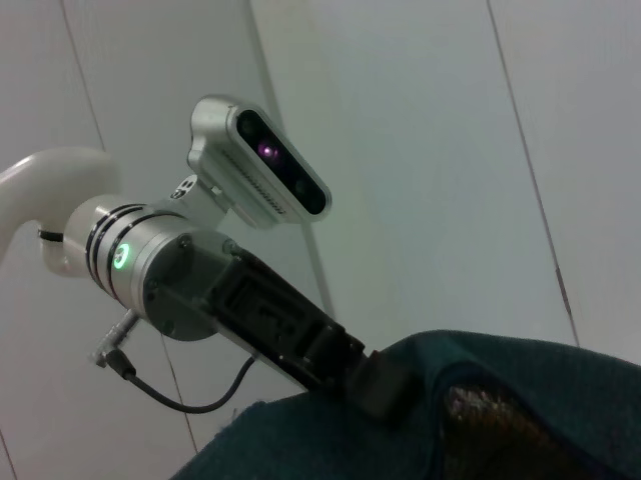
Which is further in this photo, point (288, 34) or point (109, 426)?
point (109, 426)

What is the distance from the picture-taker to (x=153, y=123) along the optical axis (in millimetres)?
1259

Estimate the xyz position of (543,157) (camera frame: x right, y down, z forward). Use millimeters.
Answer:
(189, -75, 534)

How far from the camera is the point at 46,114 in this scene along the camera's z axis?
1216mm

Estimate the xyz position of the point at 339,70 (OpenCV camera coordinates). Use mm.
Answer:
(16, -244, 861)

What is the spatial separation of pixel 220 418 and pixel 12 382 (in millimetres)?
431

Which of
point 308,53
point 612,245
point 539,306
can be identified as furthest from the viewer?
point 308,53

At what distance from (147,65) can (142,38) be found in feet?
0.18

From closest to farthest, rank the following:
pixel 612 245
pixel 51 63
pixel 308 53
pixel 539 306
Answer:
pixel 612 245 < pixel 539 306 < pixel 308 53 < pixel 51 63

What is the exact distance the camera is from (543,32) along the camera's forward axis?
0.49 meters

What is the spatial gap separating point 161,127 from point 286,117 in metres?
0.30

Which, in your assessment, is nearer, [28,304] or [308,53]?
[308,53]

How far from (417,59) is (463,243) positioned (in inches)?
8.32

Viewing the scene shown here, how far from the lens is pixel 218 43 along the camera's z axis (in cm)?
127.7

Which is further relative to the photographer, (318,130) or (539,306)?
(318,130)

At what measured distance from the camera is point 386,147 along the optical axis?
796 mm

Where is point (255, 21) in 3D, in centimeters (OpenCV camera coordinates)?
(-13.6, -42.1, 115.9)

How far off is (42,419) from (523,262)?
3.600 ft

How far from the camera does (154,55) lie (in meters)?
1.25

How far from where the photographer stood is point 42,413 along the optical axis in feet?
4.19

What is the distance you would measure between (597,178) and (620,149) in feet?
0.11

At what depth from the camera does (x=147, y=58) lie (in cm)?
125.0

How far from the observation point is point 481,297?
0.69 m
